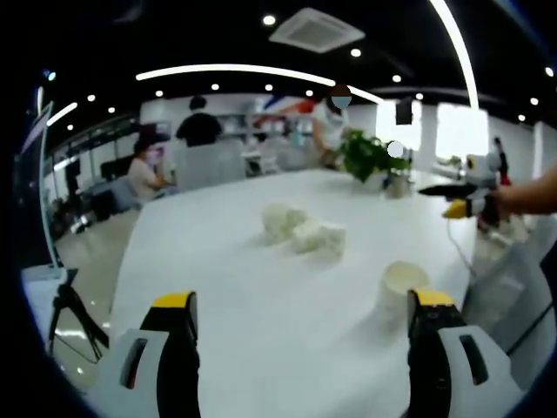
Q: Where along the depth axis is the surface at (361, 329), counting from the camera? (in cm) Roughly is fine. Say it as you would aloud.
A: Twenty-three centimetres.
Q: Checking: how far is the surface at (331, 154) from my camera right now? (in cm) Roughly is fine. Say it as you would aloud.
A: One hundred forty-five centimetres.
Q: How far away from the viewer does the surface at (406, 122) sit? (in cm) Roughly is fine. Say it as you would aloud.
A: One hundred sixty-nine centimetres.
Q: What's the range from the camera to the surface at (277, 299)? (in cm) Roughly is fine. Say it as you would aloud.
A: Thirty centimetres.
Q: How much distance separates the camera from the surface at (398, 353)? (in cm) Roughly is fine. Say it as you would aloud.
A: Eighteen centimetres.
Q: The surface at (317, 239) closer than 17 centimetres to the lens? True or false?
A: False.
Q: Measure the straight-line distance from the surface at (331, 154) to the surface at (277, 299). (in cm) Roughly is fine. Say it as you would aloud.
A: One hundred thirty-five centimetres.
